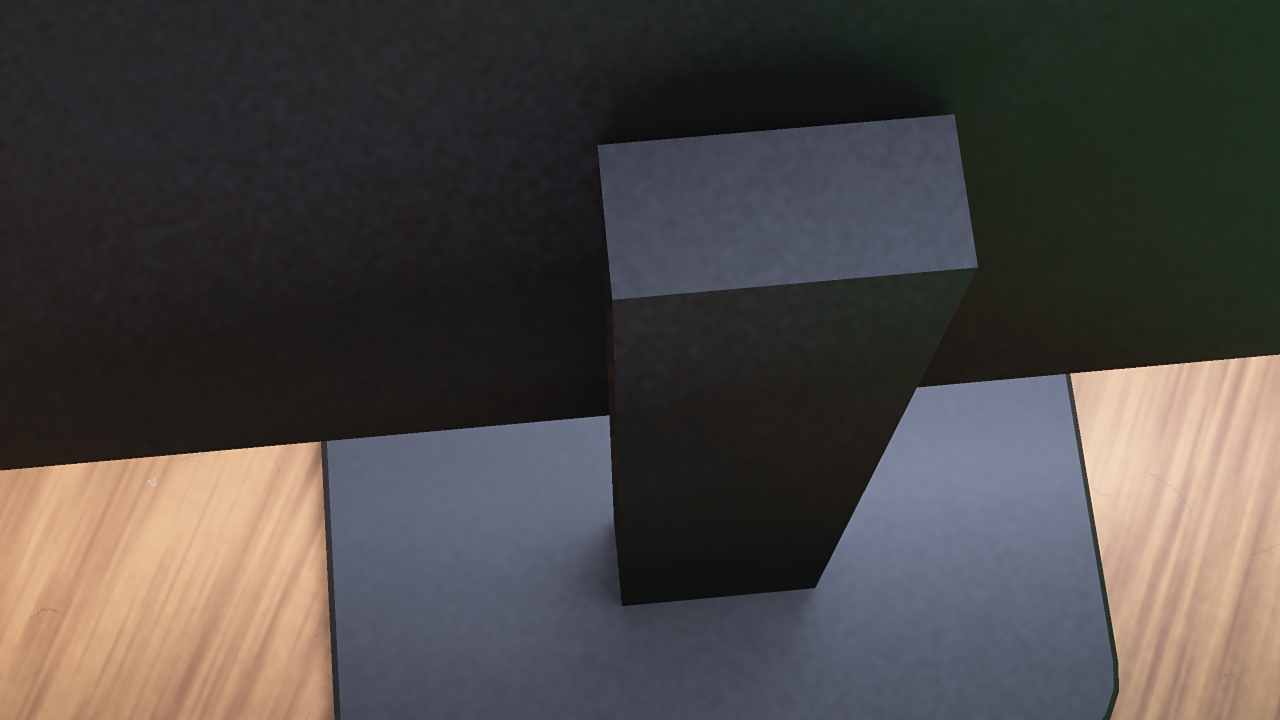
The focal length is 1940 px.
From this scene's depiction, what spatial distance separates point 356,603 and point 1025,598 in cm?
18.9

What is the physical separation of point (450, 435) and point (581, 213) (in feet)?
0.799

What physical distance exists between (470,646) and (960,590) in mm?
139

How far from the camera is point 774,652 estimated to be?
544mm

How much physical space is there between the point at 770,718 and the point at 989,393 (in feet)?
0.376

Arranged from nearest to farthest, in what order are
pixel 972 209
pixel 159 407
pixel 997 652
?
pixel 972 209, pixel 159 407, pixel 997 652

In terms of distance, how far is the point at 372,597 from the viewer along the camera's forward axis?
548 mm

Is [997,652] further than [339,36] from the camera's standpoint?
Yes

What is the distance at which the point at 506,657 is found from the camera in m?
0.543

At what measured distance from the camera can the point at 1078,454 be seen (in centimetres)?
56.1

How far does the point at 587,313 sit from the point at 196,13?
0.470ft

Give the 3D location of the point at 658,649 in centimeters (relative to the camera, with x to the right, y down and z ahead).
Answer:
(0.5, 8.1, 54.4)

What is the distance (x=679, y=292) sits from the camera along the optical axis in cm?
28.9

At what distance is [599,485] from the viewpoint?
557 mm

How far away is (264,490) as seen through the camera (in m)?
0.567

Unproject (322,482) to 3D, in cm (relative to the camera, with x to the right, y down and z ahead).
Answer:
(-9.3, 3.6, 56.8)

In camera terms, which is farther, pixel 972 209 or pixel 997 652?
pixel 997 652

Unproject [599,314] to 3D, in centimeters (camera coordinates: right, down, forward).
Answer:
(-0.8, -0.9, 38.0)

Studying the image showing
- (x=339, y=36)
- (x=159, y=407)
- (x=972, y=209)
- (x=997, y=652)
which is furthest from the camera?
(x=997, y=652)

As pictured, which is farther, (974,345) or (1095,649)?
(1095,649)

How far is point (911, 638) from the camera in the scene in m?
0.545

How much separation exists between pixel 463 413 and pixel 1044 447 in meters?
0.200

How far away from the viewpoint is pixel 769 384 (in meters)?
0.342
